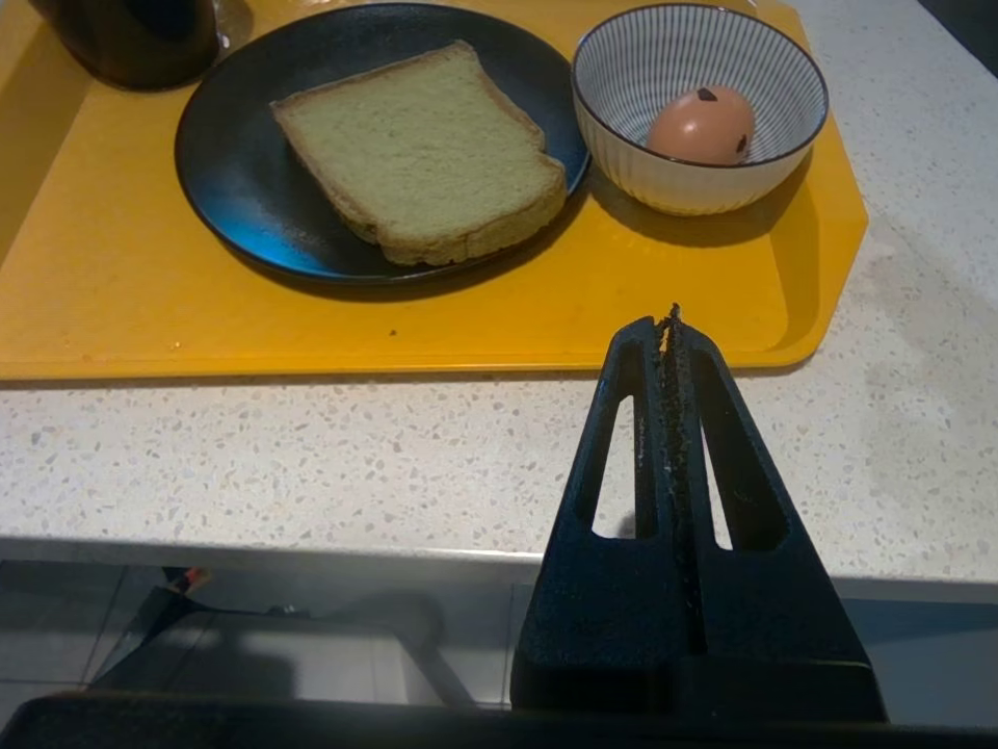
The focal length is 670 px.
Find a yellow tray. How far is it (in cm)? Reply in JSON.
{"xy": [86, 284], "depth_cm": 29.9}
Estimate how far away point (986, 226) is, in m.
0.359
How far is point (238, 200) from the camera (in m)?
0.306
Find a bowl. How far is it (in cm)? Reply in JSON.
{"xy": [673, 48], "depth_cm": 34.6}
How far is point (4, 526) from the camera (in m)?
0.251
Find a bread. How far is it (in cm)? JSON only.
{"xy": [414, 141], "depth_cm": 29.9}
